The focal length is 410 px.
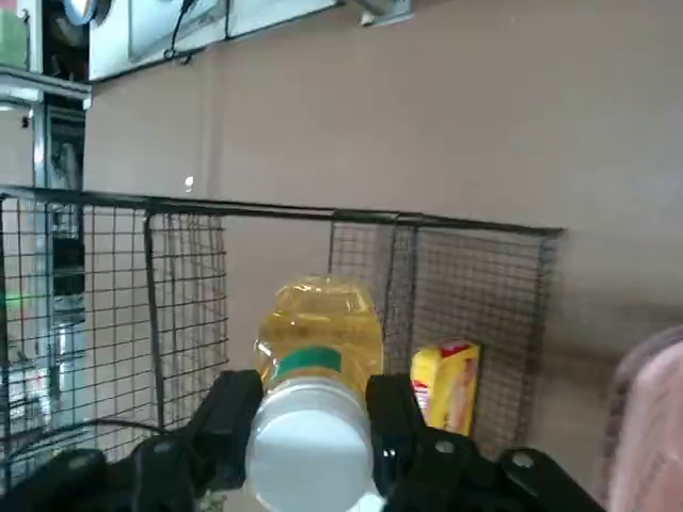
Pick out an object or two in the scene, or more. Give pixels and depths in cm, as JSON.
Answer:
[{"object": "bottle", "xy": [317, 368], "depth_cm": 13.0}, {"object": "yellow box", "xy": [446, 385], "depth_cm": 45.7}]

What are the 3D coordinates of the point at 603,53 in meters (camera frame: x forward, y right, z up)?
(0.408, 0.258, 0.207)

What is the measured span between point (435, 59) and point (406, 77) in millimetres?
46

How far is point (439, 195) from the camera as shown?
1.747 ft

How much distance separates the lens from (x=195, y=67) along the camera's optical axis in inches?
35.31

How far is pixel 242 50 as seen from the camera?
0.79 metres

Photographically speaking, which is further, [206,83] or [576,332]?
[206,83]

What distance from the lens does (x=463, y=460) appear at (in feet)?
0.31

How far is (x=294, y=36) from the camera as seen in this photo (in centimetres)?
69.4

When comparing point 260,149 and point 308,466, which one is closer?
point 308,466

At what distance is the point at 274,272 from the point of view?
75.3cm

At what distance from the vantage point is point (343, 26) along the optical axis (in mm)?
624

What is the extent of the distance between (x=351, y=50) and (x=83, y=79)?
1.20m

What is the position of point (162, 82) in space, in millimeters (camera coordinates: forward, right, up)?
(998, -443, 433)

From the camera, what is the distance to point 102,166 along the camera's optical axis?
1.27 m

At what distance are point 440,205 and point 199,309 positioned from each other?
2.065ft
